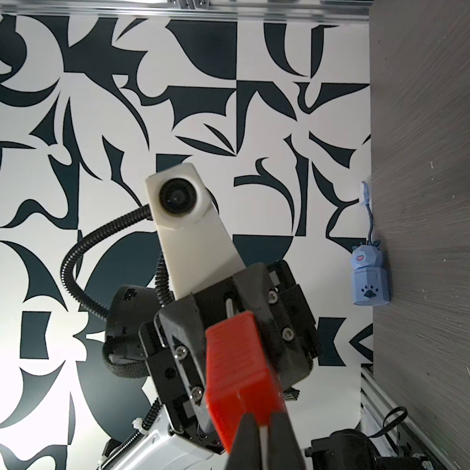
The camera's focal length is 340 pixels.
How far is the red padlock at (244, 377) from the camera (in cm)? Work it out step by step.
Actual span ~ 2.0 cm
Opposite edges: (205, 393), (273, 367)
Span in pixels = sqrt((273 - 205)**2 + (393 - 367)**2) = 73 px
Depth = focal length * actual span / span in pixels = 340 * 2.0 / 73 = 9.3 cm
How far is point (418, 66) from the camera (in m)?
0.501
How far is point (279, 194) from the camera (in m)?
0.773
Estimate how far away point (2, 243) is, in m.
0.747
